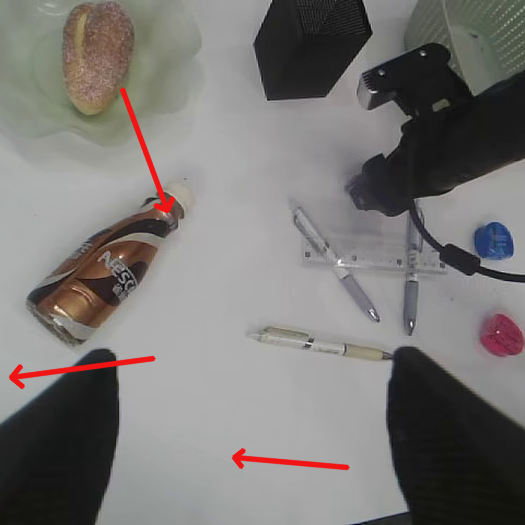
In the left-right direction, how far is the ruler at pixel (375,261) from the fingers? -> 12.8 cm right
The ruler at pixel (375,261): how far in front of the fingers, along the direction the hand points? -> 40.5 cm
